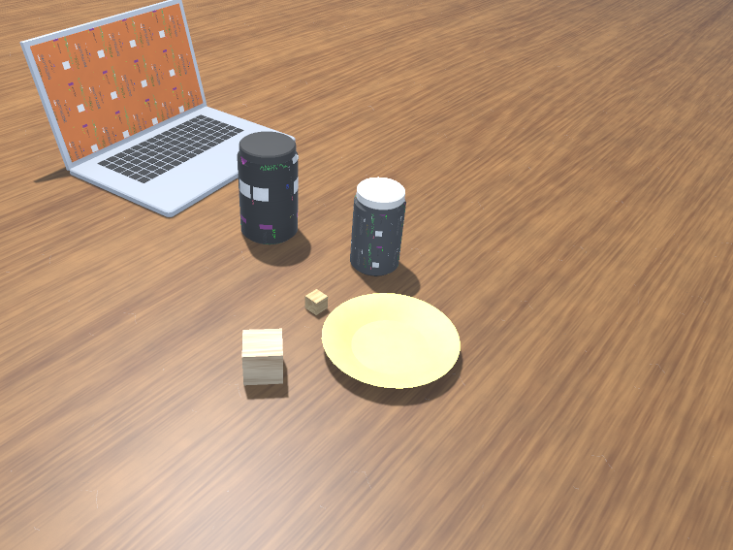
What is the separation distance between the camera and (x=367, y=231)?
93.9cm

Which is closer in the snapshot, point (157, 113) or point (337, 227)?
point (337, 227)

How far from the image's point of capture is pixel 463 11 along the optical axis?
212.4 cm

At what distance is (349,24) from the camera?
6.332 ft

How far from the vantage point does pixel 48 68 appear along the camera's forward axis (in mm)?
1085

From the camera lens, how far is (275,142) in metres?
0.978

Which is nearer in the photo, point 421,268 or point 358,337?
point 358,337

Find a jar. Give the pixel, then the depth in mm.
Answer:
(377, 226), 931 mm

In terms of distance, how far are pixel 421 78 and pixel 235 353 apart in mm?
1030

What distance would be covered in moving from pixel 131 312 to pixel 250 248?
0.211 meters

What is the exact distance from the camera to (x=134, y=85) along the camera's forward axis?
4.039 ft

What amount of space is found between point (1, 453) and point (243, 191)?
467mm

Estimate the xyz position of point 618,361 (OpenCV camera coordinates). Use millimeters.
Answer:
(333, 114, 881)

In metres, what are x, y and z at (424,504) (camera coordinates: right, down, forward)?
(0.060, 0.237, 0.689)

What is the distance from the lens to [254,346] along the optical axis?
2.586ft

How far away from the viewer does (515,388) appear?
0.829m

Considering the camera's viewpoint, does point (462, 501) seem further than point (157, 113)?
No

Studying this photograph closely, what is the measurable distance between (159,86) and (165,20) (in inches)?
4.79

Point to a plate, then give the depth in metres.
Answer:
(391,340), 0.876 metres

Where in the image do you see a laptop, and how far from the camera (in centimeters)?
(136,109), 124.4 centimeters
